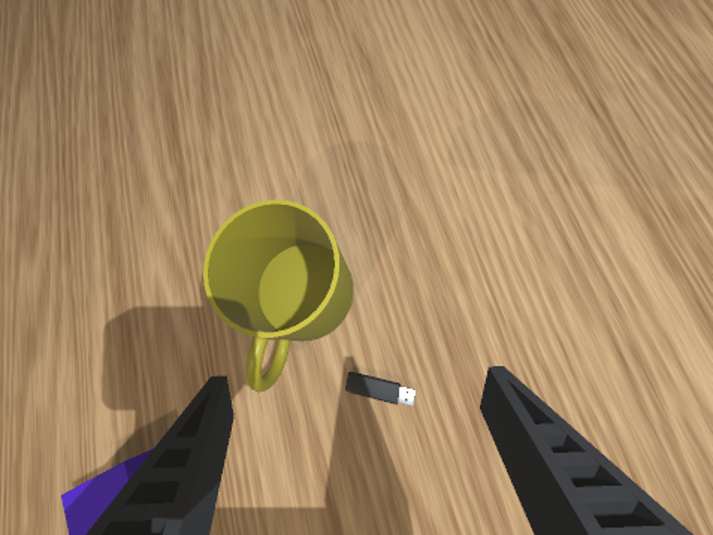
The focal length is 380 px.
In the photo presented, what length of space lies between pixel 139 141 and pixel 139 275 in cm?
15.2

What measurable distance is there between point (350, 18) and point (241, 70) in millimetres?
135

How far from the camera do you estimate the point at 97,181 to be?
1.238 feet

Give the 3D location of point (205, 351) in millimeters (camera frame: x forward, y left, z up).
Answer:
(334, 136, -74)

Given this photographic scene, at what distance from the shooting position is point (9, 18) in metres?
0.44

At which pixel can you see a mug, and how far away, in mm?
[277, 281], 338 mm

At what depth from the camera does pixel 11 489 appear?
1.053ft

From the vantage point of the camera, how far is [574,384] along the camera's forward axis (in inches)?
12.22

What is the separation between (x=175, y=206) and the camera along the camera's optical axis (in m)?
0.36

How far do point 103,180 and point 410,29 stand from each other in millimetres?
367

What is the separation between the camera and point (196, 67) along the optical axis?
399mm

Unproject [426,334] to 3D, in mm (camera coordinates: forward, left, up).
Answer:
(325, -56, -54)

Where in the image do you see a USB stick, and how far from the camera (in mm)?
(378, 389), 309 mm

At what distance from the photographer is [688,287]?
12.56 inches

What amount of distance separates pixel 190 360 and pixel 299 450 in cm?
12.1

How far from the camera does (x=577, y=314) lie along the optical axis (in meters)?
0.32
